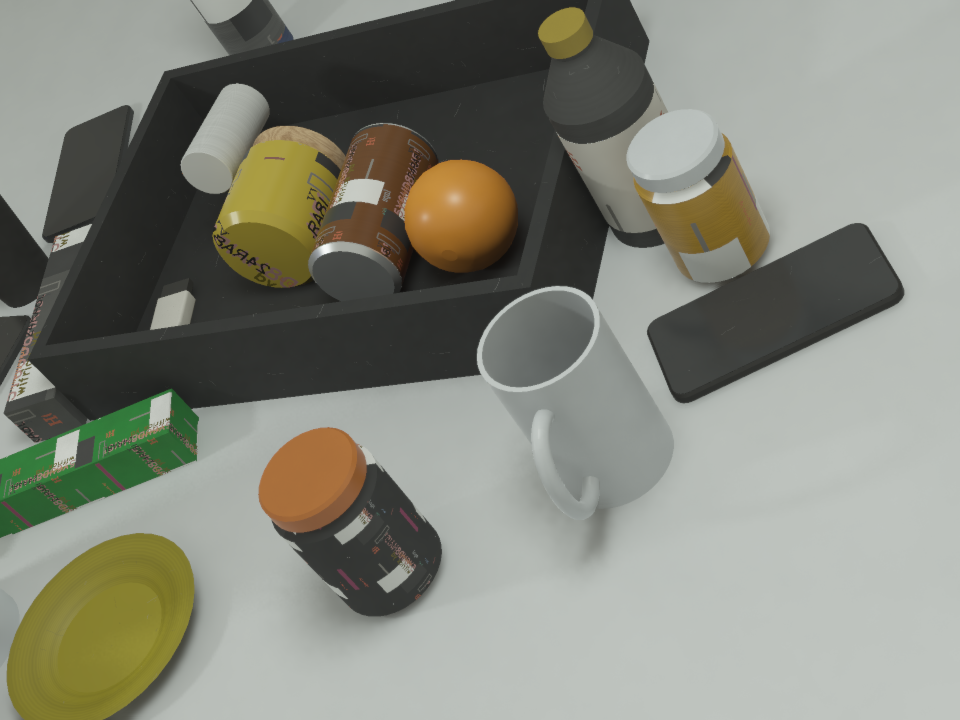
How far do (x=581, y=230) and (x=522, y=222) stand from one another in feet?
0.285

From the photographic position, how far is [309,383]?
42.34 inches

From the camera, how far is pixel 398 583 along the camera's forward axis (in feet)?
2.983

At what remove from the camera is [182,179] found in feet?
4.229

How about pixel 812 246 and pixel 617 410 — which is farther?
pixel 812 246

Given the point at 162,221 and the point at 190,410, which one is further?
the point at 162,221

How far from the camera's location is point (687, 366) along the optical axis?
940 millimetres

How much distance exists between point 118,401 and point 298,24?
0.428 metres

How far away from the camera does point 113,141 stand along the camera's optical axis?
1.403m

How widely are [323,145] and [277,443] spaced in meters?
0.229

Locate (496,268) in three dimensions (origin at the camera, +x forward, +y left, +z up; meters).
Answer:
(1.079, -0.011, 0.062)

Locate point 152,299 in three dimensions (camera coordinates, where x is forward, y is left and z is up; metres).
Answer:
(1.235, 0.255, 0.047)

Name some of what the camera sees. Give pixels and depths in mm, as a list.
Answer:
- cylinder [225,138]: 1164 mm
- mug [577,406]: 845 mm

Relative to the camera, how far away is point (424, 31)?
3.905ft

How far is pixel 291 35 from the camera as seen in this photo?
1.391 meters

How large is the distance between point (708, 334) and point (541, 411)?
0.154 meters

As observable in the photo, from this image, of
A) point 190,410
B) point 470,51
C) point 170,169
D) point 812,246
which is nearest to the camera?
point 812,246

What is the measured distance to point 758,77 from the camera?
3.566 ft
